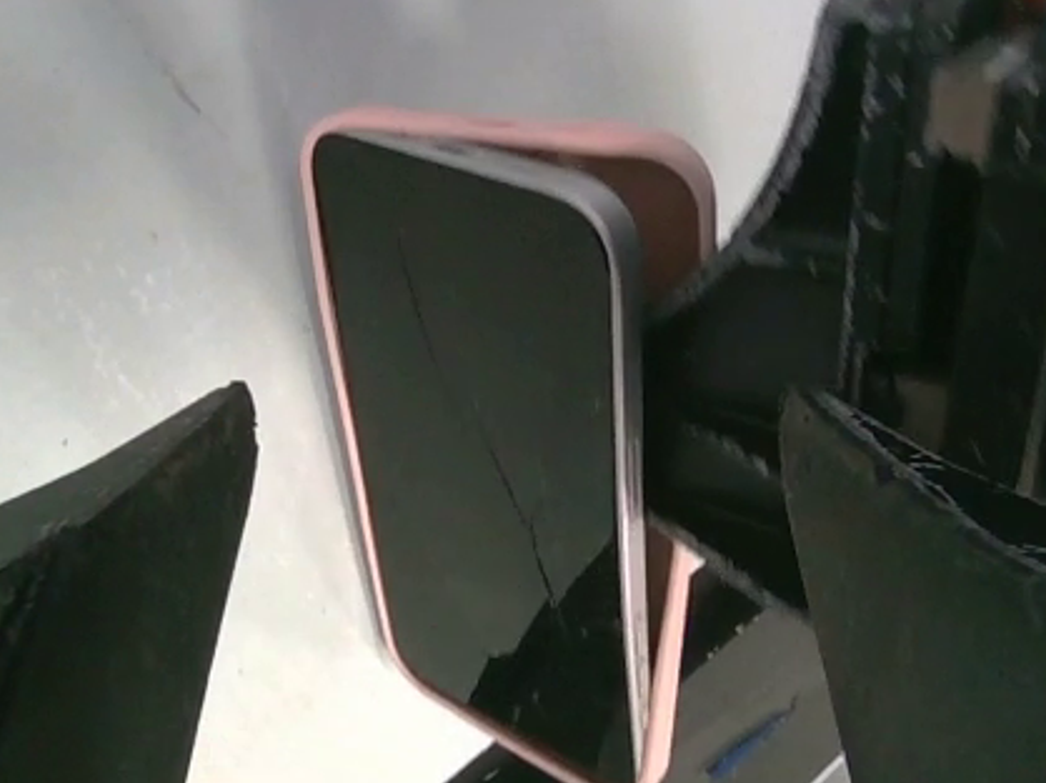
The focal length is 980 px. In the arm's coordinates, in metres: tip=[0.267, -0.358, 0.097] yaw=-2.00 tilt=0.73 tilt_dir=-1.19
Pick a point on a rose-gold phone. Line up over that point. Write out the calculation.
Rose-gold phone: pixel (544, 681)
Spot straight below the gripper: (371, 297)
Gap right in the image ≈ 0.022 m
Gap up in the image ≈ -0.087 m
Image right, in the arm's axes = (cos(yaw), sin(yaw)) = (cos(-2.00), sin(-2.00)) = (-0.416, -0.909)
Image up, in the arm's axes = (-sin(yaw), cos(yaw)) = (0.909, -0.416)
Move = gap right × image right + gap up × image up = 0.022 × (-0.416, -0.909) + (-0.087) × (0.909, -0.416) = (-0.088, 0.016) m
Goal = tip + move = (0.267, -0.358) + (-0.088, 0.016) = (0.179, -0.342) m
Distance to move = √((-0.088)² + 0.016²) = 0.089 m
Lined up already (within 0.02 m)? 0.089 ≥ 0.02, so no
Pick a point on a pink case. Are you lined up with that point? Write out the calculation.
Pink case: pixel (544, 138)
Spot straight below the gripper: (371, 297)
Gap right in the image ≈ 0.023 m
Gap up in the image ≈ 0.034 m
Image right, in the arm's axes = (cos(yaw), sin(yaw)) = (cos(-2.00), sin(-2.00)) = (-0.416, -0.909)
Image up, in the arm's axes = (-sin(yaw), cos(yaw)) = (0.909, -0.416)
Move = gap right × image right + gap up × image up = 0.023 × (-0.416, -0.909) + 0.034 × (0.909, -0.416) = (0.021, -0.035) m
Goal = tip + move = (0.267, -0.358) + (0.021, -0.035) = (0.288, -0.393) m
Distance to move = √(0.021² + (-0.035)²) = 0.041 m
Lined up (within 0.02 m)? 0.041 ≥ 0.02, so no
